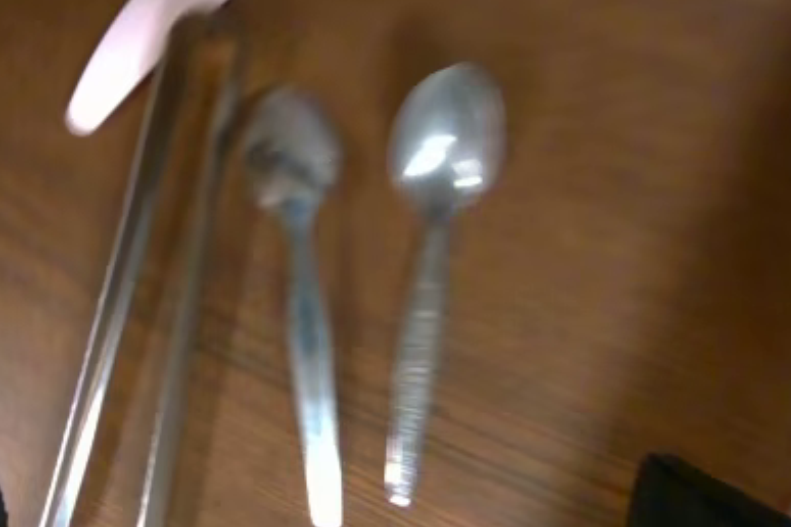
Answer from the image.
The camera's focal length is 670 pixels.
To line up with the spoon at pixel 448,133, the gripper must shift right.
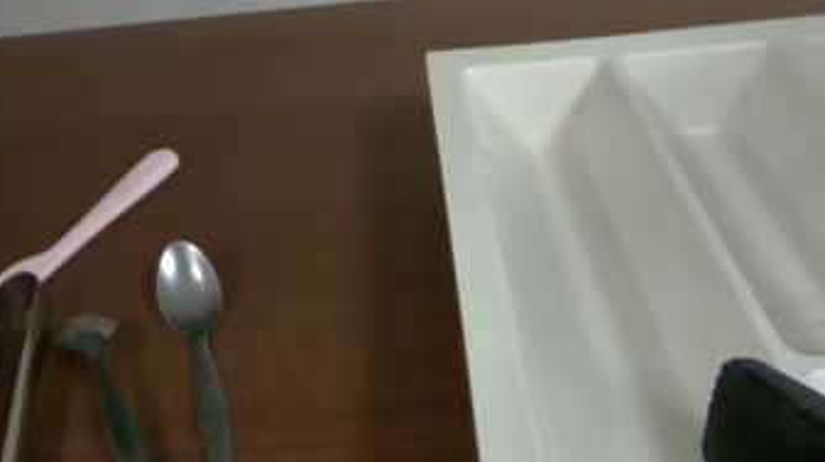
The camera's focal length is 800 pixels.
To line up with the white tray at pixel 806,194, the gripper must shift right.
